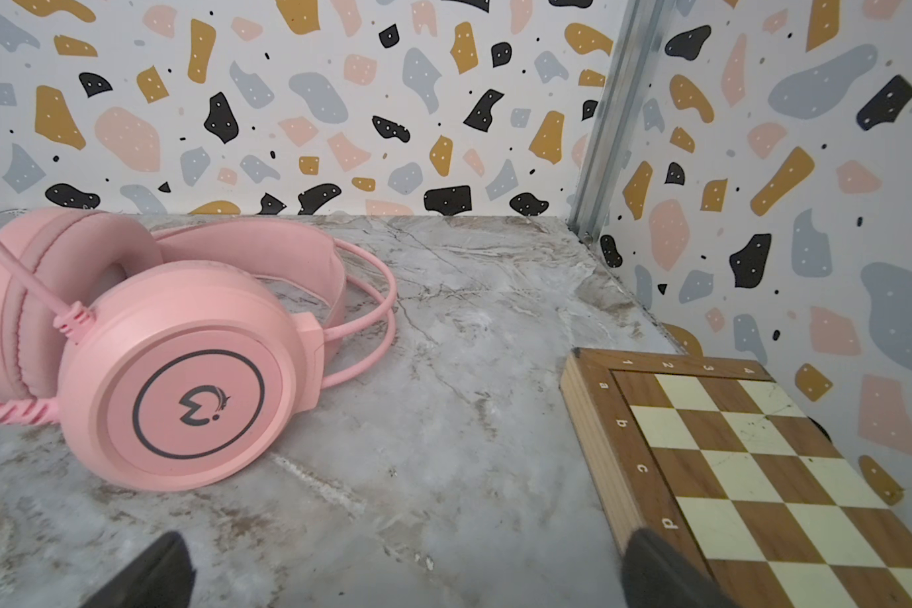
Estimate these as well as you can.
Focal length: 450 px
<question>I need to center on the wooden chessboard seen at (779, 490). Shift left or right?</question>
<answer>right</answer>
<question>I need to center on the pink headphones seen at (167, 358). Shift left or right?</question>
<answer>left</answer>
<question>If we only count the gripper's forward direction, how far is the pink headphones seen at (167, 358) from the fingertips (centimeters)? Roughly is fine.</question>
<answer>9</answer>
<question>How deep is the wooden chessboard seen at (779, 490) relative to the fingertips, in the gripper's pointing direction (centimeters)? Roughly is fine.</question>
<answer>8</answer>
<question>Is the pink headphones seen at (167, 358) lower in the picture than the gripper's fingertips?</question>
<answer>no</answer>
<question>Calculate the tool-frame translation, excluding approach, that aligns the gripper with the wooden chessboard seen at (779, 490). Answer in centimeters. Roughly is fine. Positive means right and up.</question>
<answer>(17, -8)</answer>
